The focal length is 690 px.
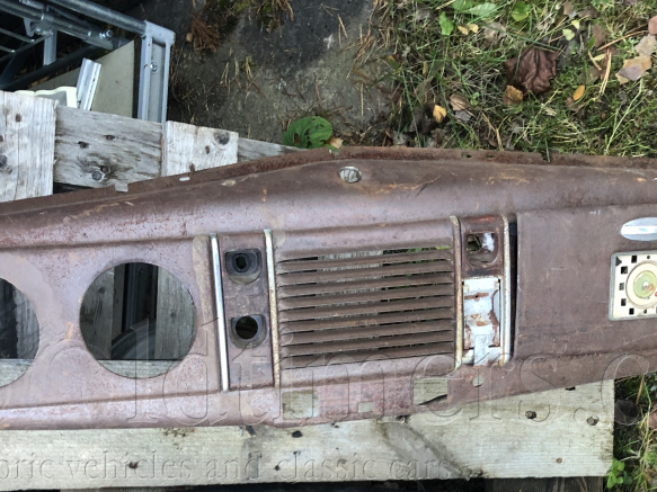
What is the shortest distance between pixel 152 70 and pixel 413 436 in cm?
193

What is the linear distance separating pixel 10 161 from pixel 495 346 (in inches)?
64.0

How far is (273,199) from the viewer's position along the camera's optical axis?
5.81 feet

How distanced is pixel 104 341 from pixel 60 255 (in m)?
0.84

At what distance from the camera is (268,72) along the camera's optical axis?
3.36 m

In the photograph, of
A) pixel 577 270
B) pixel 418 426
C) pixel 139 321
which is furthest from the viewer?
pixel 139 321

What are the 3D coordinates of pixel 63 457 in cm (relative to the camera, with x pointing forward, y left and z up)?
(209, 82, -66)

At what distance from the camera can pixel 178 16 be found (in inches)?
144

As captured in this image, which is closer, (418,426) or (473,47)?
(418,426)

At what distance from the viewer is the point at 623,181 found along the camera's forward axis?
1952mm

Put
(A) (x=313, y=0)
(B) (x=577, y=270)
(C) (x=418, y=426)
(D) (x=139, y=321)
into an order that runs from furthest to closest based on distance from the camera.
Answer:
1. (A) (x=313, y=0)
2. (D) (x=139, y=321)
3. (C) (x=418, y=426)
4. (B) (x=577, y=270)

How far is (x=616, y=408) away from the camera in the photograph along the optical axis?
8.97 ft

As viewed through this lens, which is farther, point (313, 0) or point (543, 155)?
point (313, 0)

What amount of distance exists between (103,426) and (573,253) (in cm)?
133

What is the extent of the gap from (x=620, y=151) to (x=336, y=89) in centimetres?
122

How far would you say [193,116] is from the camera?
3.56m

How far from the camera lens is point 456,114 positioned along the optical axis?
3.02 meters

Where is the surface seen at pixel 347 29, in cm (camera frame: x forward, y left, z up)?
(320, -8, 100)

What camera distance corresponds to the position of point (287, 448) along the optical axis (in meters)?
2.22

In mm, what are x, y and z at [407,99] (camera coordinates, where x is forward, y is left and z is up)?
(3089, -343, 646)

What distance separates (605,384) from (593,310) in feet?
1.83

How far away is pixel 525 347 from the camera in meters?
1.92

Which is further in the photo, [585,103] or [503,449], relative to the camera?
[585,103]
